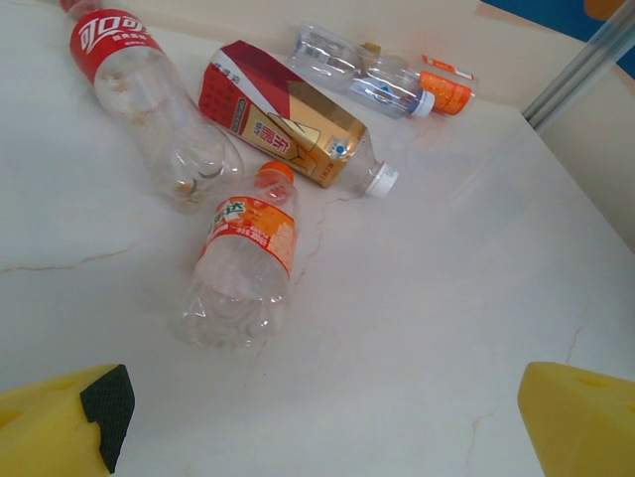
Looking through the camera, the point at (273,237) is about 9.4 in away.
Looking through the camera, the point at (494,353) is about 12.8 in away.
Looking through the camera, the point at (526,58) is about 23.8 in away.
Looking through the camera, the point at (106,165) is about 11.2 in away.
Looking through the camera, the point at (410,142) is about 18.7 in away.
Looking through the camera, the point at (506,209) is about 18.6 in away.
